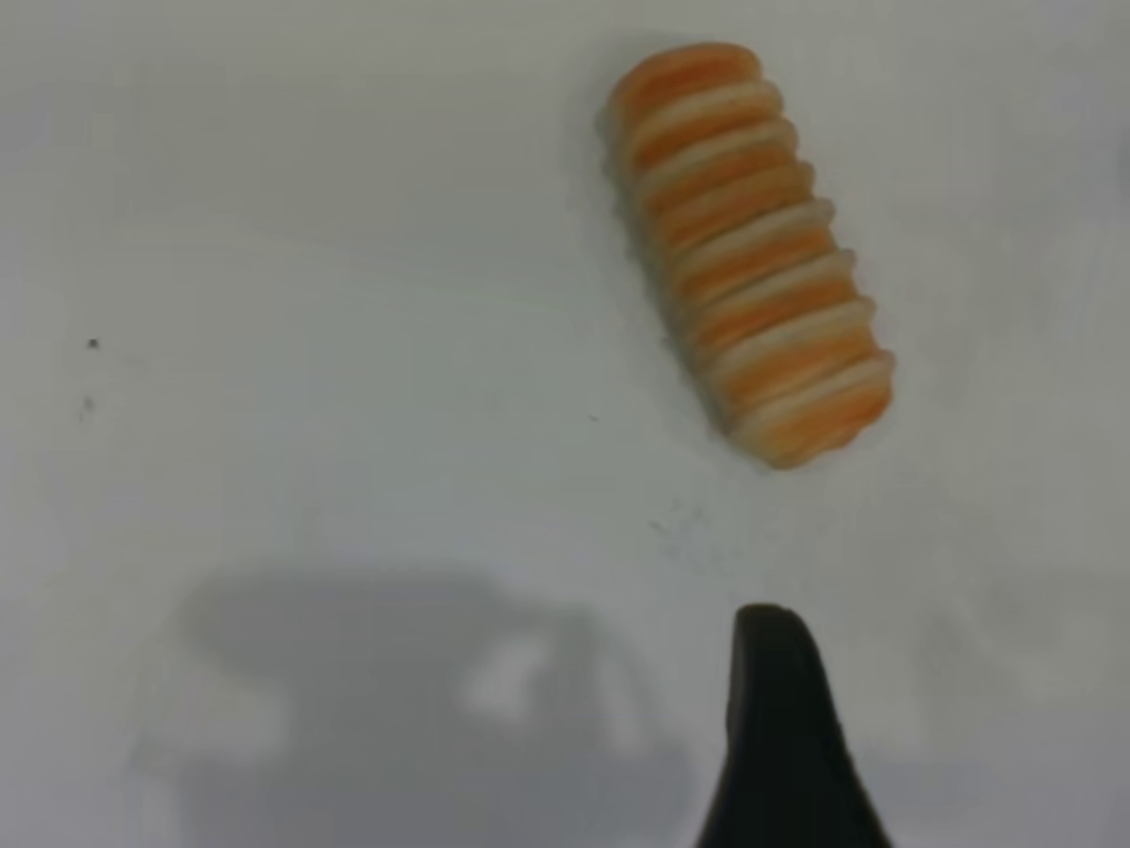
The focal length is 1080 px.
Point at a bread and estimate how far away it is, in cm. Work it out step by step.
Pixel: (767, 310)
Edge pixels: (663, 54), (829, 448)
Span in the image = √((829 − 663)² + (448 − 54)²) = 428 px
Physical span ≈ 12.3 cm
Distance from the camera = focal length × physical span / span in the image = 1080 × 12.3 / 428 = 31.0 cm
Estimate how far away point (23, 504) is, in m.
0.307
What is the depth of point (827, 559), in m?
0.334
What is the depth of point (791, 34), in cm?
37.4
